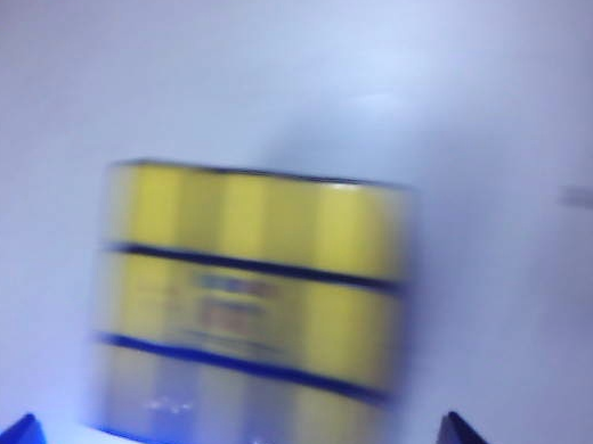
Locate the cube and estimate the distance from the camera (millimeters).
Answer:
[250,326], 103 millimeters

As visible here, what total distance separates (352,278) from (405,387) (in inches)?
2.58

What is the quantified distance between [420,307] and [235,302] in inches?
2.66

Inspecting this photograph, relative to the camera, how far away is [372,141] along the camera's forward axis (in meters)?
0.16

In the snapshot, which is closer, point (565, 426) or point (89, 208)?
point (565, 426)

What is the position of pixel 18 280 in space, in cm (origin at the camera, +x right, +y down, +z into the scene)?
(-9.9, 2.1, 18.4)

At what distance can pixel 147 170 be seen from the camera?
0.365ft

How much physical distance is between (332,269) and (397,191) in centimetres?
6.3

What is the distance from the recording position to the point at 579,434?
137 millimetres

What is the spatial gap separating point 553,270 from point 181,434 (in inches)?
4.13

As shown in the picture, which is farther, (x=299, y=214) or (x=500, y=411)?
(x=500, y=411)

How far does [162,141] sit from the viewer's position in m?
0.18

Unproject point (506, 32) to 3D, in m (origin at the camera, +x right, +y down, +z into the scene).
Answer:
(0.061, -0.055, 0.153)

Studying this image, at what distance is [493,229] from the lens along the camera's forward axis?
0.15m

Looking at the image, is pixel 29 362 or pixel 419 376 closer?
pixel 419 376

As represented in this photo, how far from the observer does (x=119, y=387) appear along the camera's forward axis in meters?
0.11

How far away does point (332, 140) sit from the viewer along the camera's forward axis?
162mm

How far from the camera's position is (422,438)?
147mm
